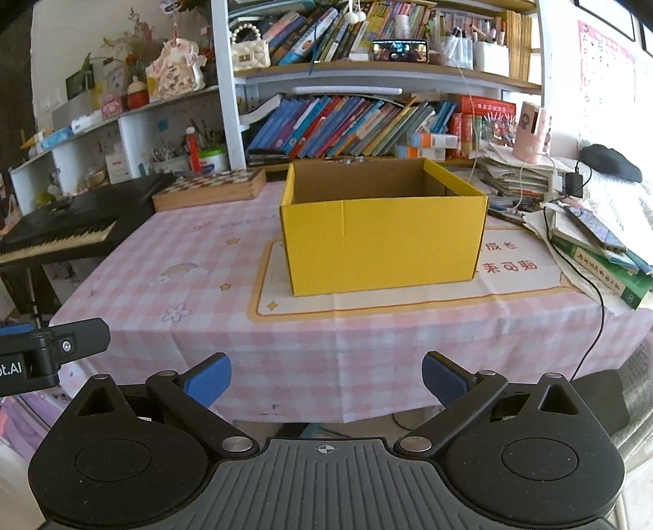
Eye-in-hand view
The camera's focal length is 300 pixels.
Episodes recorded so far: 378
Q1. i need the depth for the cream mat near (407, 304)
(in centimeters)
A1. 34.4 cm.

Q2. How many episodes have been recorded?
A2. 378 episodes

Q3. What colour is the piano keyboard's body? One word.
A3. Black

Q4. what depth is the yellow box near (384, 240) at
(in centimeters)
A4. 33.0 cm.

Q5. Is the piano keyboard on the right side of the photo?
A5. No, it is on the left side.

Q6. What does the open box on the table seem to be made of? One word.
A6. Cardboard

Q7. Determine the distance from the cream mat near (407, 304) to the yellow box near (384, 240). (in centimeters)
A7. 7.9 cm.

